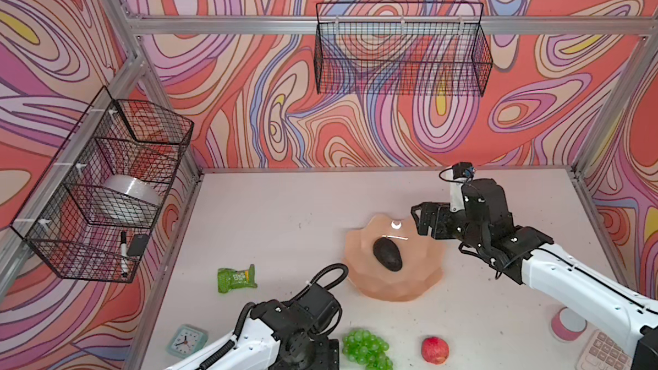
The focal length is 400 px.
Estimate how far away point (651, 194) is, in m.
0.966
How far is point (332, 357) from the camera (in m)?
0.755
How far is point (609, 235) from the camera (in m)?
1.146
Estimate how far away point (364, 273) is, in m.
1.004
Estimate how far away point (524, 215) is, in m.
1.134
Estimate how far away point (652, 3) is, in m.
0.907
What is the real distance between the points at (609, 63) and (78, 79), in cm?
120.2
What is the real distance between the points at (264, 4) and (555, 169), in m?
0.968
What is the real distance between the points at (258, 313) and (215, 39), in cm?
70.0
